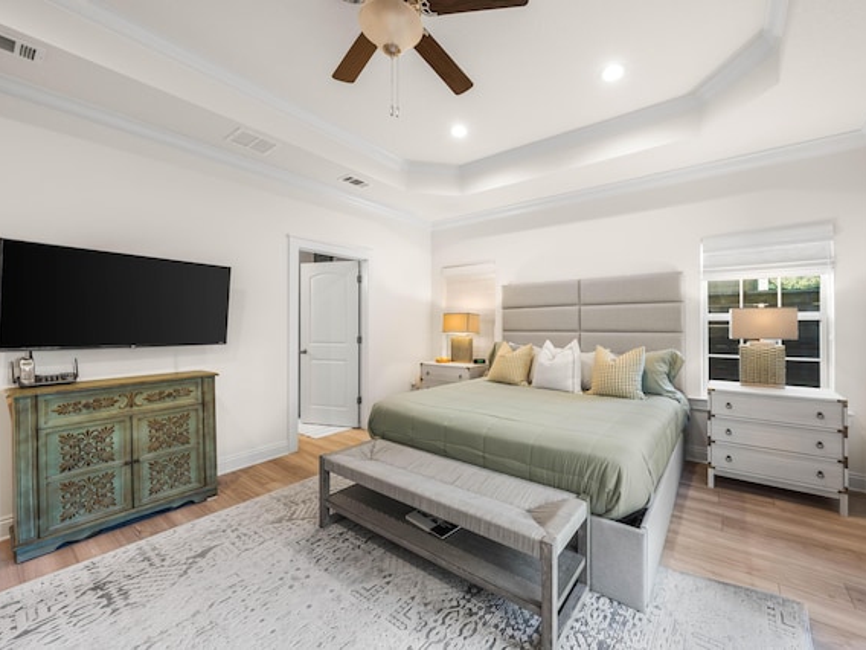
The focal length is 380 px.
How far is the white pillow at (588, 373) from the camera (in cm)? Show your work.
Edge pixels: (587, 352), (587, 390)
Real span: about 34.9 cm
Apparent span = 390 - 352 = 38 px
Distance from the camera = focal length * real span / apparent span = 380 * 34.9 / 38 = 349.0 cm
